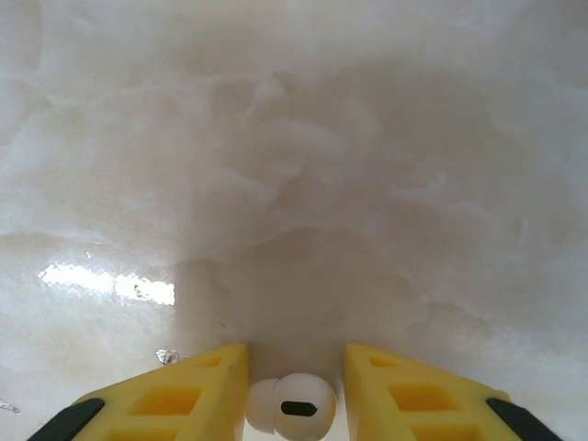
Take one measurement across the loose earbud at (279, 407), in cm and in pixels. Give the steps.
True size ≈ 2.2 cm
Opposite edges: (247, 407), (335, 407)
Size in the image = 335 - 247 = 88 px
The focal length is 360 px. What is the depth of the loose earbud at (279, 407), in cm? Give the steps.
Distance = focal length × true size / size in the image = 360 × 2.2 / 88 = 9.0 cm
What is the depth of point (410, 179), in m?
0.079
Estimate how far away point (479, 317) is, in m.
0.089
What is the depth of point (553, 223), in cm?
8.3
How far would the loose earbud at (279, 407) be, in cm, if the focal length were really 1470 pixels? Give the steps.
Distance = focal length × true size / size in the image = 1470 × 2.2 / 88 = 36.8 cm
